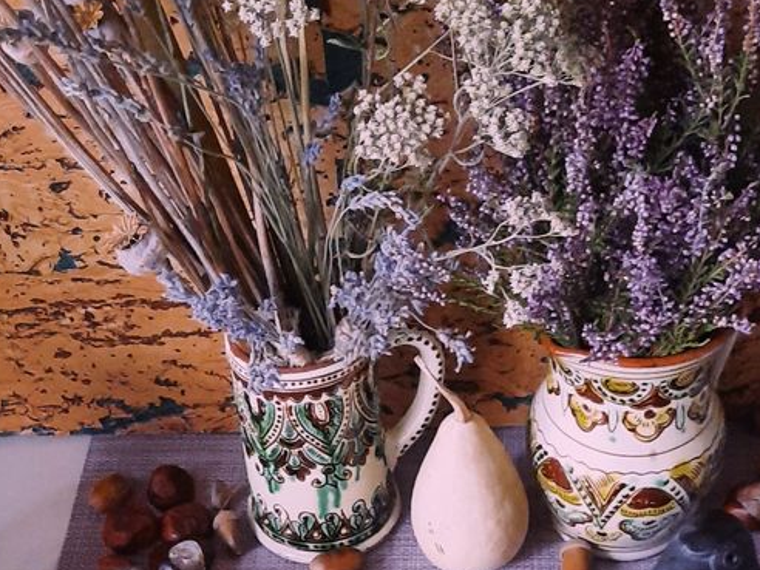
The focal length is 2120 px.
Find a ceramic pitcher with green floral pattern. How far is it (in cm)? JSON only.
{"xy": [325, 451], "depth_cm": 103.1}
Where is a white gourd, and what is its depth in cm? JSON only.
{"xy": [468, 498], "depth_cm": 103.8}
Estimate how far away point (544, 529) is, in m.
1.099
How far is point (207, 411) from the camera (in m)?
1.154
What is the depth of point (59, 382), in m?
1.140
